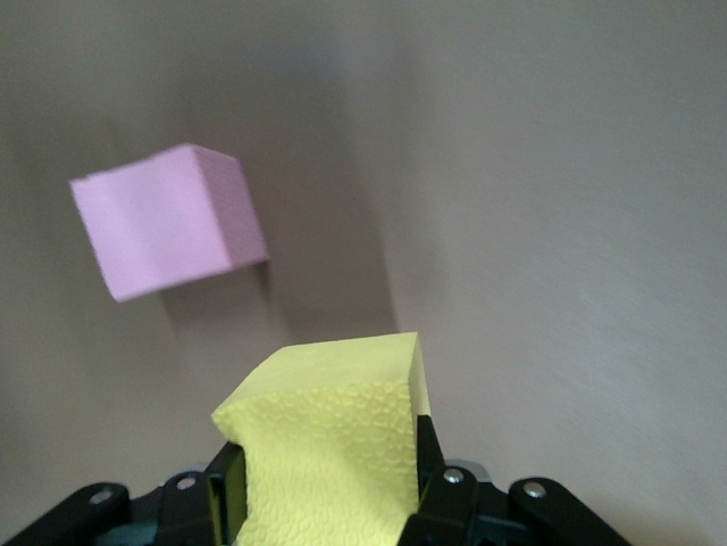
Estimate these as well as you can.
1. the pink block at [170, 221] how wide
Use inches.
I'd estimate 2.3 in.
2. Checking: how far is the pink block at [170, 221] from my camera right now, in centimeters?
About 19.9 cm from the camera.
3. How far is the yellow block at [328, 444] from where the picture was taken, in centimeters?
I'd say 12.9 cm.
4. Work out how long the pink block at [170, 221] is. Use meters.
I'd guess 0.081 m.
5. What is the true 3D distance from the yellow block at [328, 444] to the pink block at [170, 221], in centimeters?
I'd say 12.8 cm.
